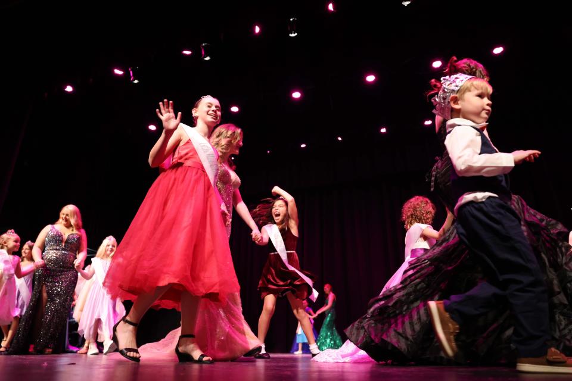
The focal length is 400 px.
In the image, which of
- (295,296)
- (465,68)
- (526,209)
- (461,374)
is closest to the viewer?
(461,374)

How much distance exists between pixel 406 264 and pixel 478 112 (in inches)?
68.7

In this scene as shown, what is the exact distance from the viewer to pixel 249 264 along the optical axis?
10.8 metres

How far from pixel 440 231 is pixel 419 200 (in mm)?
966

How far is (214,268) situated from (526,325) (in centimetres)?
135

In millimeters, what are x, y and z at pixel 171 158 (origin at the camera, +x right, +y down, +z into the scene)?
(-715, -202, 2512)

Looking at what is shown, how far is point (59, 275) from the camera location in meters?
5.23

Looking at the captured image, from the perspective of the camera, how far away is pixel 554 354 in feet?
4.57

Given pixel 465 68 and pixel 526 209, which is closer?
pixel 526 209

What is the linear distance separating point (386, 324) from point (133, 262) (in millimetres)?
1328

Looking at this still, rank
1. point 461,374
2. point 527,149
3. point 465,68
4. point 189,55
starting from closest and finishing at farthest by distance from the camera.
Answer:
point 461,374 < point 465,68 < point 189,55 < point 527,149

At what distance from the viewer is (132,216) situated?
33.3 feet

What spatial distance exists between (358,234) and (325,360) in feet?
24.2

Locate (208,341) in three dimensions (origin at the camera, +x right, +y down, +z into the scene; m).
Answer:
(-0.48, 0.94, 2.50)

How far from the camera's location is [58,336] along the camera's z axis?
16.8 ft

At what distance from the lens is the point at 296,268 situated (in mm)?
4664

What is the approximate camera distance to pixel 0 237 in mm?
5504

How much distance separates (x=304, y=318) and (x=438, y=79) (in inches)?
181

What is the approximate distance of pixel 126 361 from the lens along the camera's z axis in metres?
2.04

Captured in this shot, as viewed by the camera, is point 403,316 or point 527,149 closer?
point 403,316

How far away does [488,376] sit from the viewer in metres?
1.26

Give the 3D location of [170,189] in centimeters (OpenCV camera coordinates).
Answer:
(-64, 0, 224)

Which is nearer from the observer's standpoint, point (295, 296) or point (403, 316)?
point (403, 316)
